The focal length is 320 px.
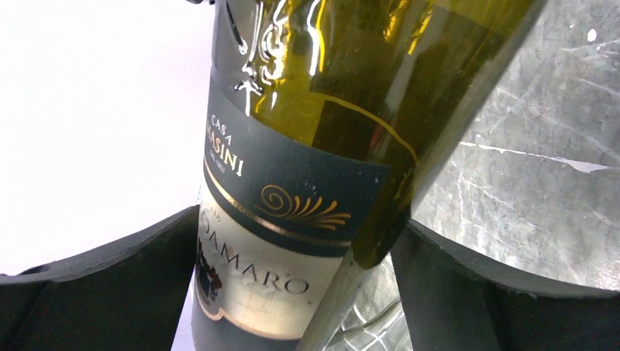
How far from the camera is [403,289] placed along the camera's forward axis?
0.427 feet

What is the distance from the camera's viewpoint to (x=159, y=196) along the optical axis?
0.643 m

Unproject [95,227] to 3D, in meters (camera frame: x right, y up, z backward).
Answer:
(-0.408, -0.094, -0.597)

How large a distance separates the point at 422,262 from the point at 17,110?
0.652 m

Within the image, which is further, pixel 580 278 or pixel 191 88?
pixel 191 88

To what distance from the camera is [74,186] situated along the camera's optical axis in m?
0.563

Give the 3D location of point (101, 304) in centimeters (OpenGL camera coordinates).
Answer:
(-4.6, -2.8, -6.9)

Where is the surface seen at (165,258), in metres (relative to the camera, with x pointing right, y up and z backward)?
(-0.047, -0.027, -0.103)

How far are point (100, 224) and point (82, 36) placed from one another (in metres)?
0.335

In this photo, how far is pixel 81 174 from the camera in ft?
1.850

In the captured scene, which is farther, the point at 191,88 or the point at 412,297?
the point at 191,88

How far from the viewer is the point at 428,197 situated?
316 millimetres

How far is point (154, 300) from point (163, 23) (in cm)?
61.2

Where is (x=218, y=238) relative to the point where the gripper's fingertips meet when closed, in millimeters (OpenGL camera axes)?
(-22, -1, 51)

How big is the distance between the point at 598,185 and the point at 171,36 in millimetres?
643

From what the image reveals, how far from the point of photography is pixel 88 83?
0.536m

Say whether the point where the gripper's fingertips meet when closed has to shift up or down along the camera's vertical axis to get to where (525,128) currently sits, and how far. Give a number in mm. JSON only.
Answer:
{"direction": "up", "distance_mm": 56}

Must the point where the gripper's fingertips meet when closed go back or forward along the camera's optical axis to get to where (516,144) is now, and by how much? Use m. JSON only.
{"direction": "forward", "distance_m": 0.099}

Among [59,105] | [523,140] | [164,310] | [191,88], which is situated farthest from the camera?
[191,88]

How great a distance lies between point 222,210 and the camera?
0.092 meters

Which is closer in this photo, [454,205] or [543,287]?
[543,287]

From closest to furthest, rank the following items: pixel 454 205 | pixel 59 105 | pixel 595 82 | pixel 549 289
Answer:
1. pixel 549 289
2. pixel 595 82
3. pixel 454 205
4. pixel 59 105

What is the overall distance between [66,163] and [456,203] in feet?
2.036

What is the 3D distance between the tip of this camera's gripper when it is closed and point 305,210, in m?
0.068

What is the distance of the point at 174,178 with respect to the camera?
0.649 metres

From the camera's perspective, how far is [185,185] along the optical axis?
26.14 inches

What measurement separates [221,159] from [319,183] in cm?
2.8
